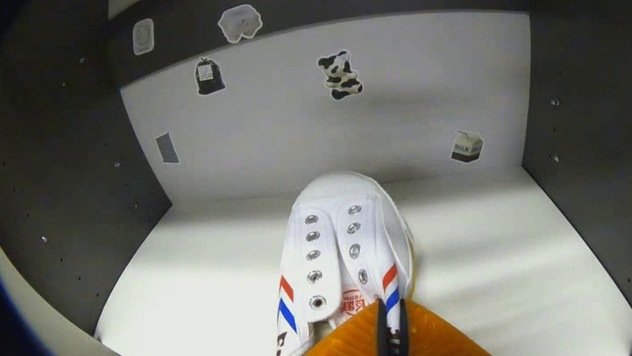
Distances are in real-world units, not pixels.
distance between the spot at (500, 128) and the spot at (589, 146):
11.2 centimetres
the spot at (409, 58) range from camera:
21.6 centimetres
depth difference (the spot at (551, 86) farther than the spot at (589, 146)):
3.6 centimetres
the spot at (354, 278) camera distance:
14.6 centimetres
camera-to-spot at (496, 321) distance:
12.8 centimetres
the spot at (454, 167) z distance from camera:
27.2 centimetres
the spot at (500, 128) z distance from camera:
23.6 centimetres
true distance the spot at (551, 86) to the spot at (496, 321):
21.9 centimetres
